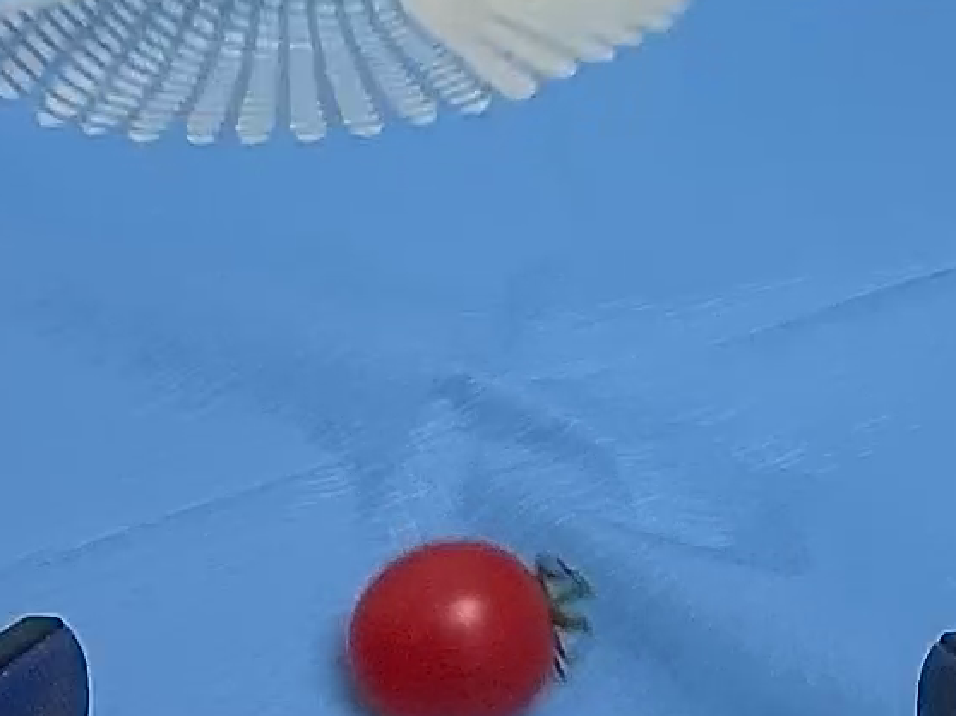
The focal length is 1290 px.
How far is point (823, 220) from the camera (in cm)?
29.8
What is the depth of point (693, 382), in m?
0.254
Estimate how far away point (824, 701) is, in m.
0.193
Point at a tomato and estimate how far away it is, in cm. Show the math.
Position in the image: (453, 643)
Endpoints: (353, 612), (557, 671)
Size in pixels = sqrt((557 - 353)^2 + (671 - 612)^2) = 212 px
Physical size: about 3.2 cm
Distance = focal length * physical size / size in pixels = 1290 * 3.2 / 212 = 19.5 cm
